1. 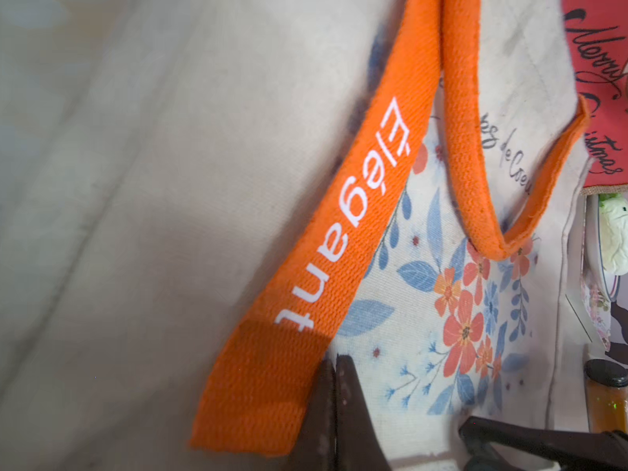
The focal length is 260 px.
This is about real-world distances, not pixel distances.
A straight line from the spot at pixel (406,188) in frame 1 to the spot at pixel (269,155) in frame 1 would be 2.6 inches long.
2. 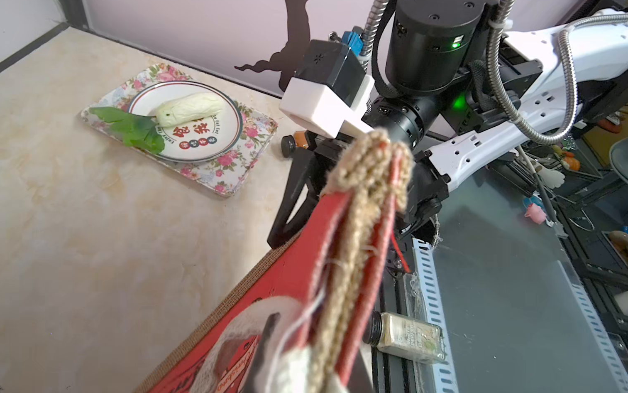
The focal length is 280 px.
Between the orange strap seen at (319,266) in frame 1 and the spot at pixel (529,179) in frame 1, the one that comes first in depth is the orange strap seen at (319,266) in frame 1.
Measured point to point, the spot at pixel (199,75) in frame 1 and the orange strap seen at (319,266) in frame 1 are 2.4 inches apart.
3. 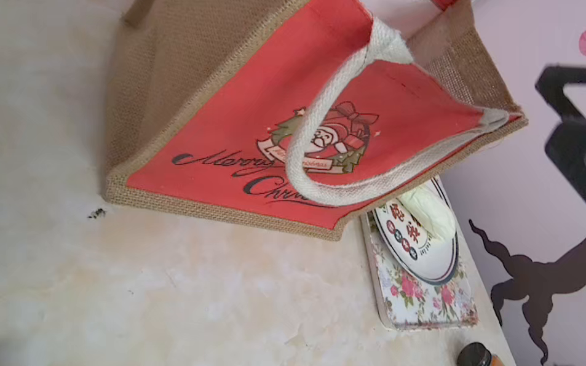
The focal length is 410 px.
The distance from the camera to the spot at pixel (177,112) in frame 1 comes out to 2.8 inches.
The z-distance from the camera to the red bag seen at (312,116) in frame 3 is 9.3 inches.
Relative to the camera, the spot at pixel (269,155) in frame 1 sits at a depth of 3.3 inches.
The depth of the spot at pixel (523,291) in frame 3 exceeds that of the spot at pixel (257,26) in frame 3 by 19.1 inches.
